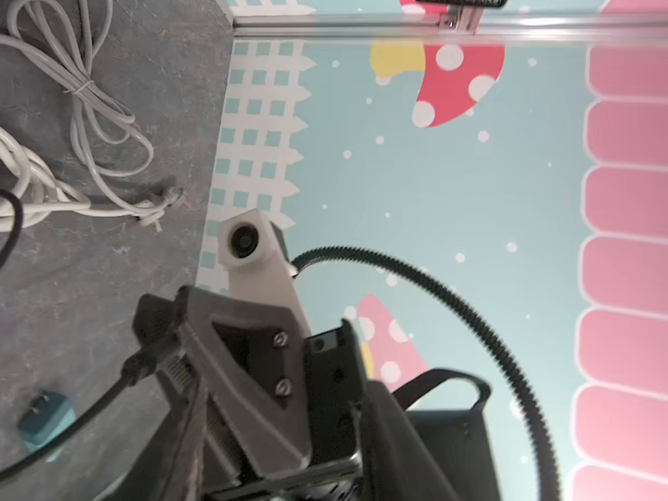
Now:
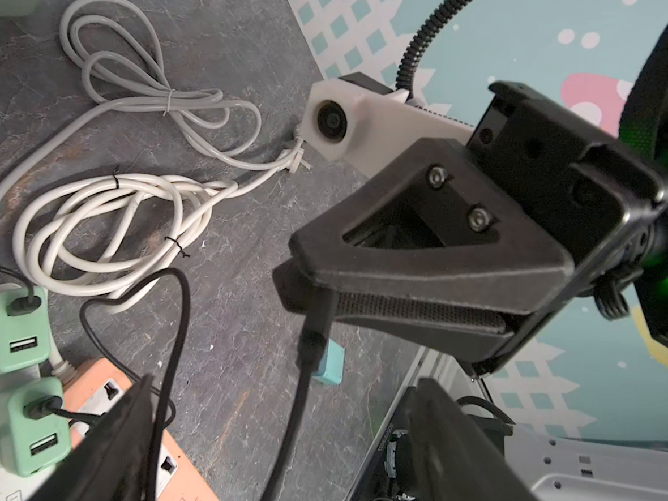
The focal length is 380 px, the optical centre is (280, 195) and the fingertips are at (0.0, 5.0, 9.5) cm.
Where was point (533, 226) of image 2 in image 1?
[305, 420]
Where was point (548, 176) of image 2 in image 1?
[333, 398]
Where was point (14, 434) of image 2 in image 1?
out of view
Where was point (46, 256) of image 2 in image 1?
out of view
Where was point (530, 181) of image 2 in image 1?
[323, 392]
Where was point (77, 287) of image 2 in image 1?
out of view
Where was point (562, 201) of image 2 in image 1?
[330, 418]
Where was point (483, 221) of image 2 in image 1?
[284, 390]
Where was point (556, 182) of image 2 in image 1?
[336, 405]
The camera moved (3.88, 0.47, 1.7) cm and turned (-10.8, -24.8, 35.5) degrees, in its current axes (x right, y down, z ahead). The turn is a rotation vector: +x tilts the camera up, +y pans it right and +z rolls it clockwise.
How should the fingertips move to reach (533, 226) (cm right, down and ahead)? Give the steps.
Match in image 1: (305, 420)
Lens distortion: small, but non-square pixels can throw off triangulation
Depth ≈ 11.9 cm
Right of the camera = (x - centre x) × depth / focal length = (533 - 280) × 11.9 / 380 = 7.9 cm
Down from the camera = (y - centre y) × depth / focal length = (226 - 195) × 11.9 / 380 = 1.0 cm
From the fingertips = (right, down, depth) - fingertips = (7.9, 1.0, 11.9) - (0.0, 5.0, 9.5) = (7.9, -4.0, 2.4) cm
Between the fingers? no
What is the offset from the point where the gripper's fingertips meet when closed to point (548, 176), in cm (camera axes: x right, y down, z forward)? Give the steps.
Match in image 1: (333, 398)
Lens distortion: small, but non-square pixels can throw off triangulation
Depth ≈ 12.4 cm
Right of the camera = (x - centre x) × depth / focal length = (548 - 280) × 12.4 / 380 = 8.7 cm
Down from the camera = (y - centre y) × depth / focal length = (176 - 195) × 12.4 / 380 = -0.6 cm
From the fingertips = (right, down, depth) - fingertips = (8.7, -0.6, 12.4) - (0.0, 5.0, 9.5) = (8.7, -5.6, 2.9) cm
Between the fingers? no
